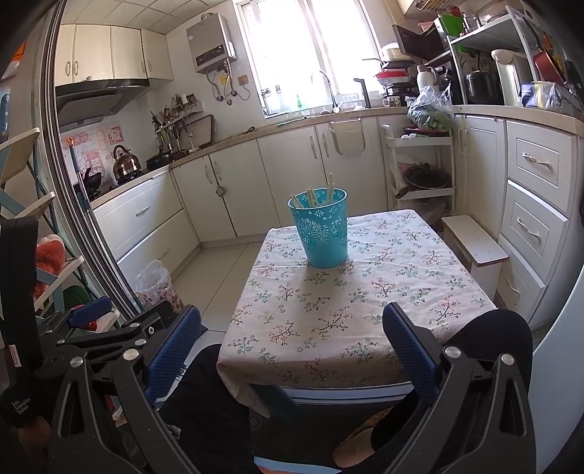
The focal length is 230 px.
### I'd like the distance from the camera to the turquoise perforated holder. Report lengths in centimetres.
46.5 cm

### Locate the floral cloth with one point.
(347, 310)

